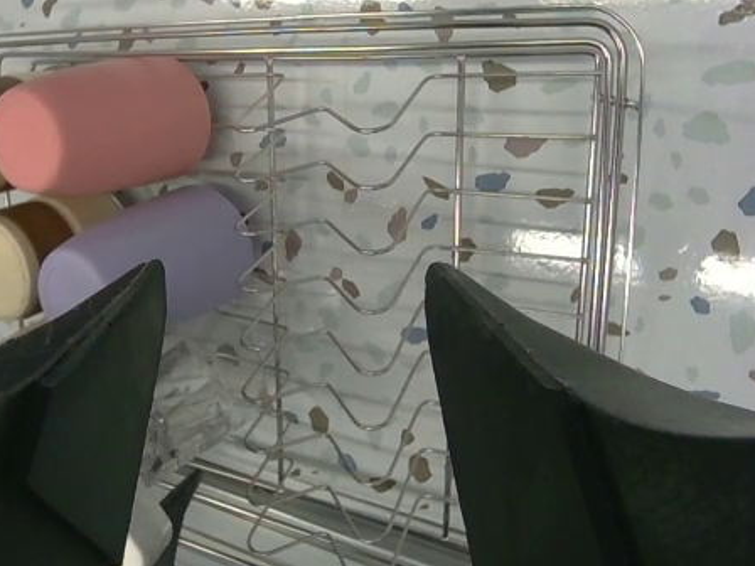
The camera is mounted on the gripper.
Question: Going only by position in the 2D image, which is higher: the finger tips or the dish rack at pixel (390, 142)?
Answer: In the 2D image, the dish rack at pixel (390, 142) appears higher than the finger tips.

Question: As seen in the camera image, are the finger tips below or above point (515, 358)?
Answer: In the camera image, the finger tips are above point (515, 358).

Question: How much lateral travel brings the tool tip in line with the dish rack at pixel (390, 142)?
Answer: 53 mm to the right, roughly.

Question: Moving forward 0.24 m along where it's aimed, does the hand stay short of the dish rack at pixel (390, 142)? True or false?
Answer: false

